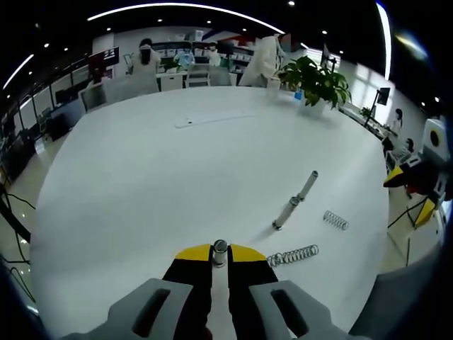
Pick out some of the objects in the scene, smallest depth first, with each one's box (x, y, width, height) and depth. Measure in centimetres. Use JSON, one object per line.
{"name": "metal spring", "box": [267, 244, 52, 23], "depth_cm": 15.3}
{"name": "metal spring", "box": [323, 210, 26, 21], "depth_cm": 19.5}
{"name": "green potted plant", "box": [278, 56, 73, 54], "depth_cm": 50.7}
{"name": "gray office chair", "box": [104, 73, 55, 31], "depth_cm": 75.3}
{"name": "gray office chair", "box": [209, 66, 22, 20], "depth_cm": 213.6}
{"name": "gray office chair", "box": [186, 64, 24, 24], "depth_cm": 231.6}
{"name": "green potted plant", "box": [162, 59, 18, 14], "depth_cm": 256.0}

